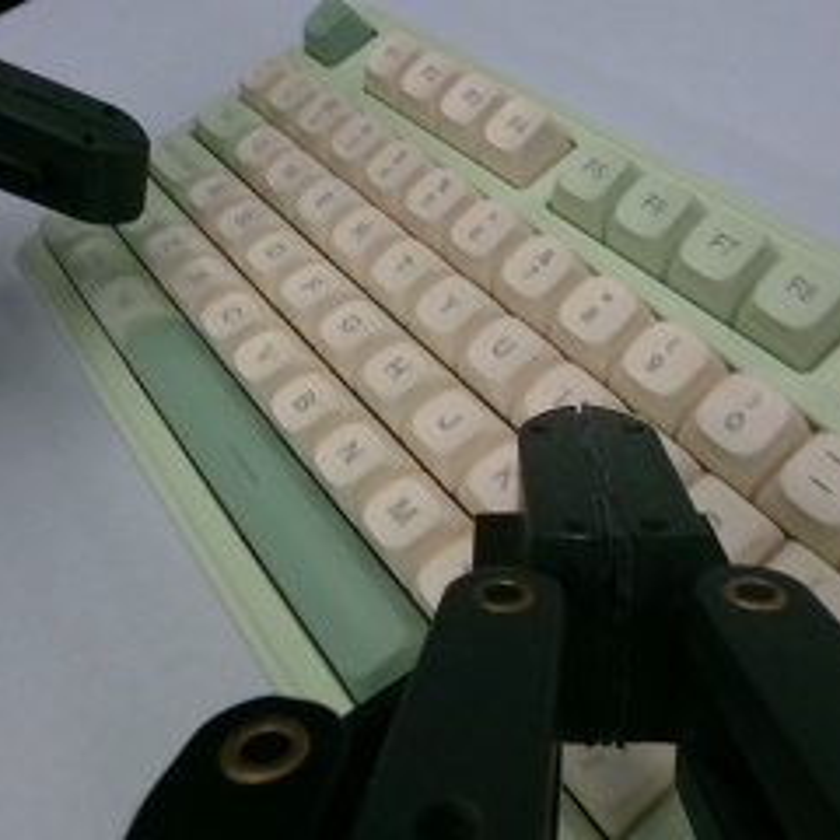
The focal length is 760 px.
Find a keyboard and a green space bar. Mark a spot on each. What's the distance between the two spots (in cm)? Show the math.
Keyboard: at (414, 264), depth ≈ 18.0 cm
Green space bar: at (362, 621), depth ≈ 13.7 cm
Gap in the image plane ≈ 7.3 cm
Depth gap = 18.0 - 13.7 = 4.3 cm
Total distance = sqrt(gap in the image plane^2 + depth gap^2) = sqrt(7.3^2 + 4.3^2) = 8.5 cm
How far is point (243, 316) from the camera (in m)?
0.185
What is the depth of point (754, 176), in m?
0.218
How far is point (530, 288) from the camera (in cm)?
16.5
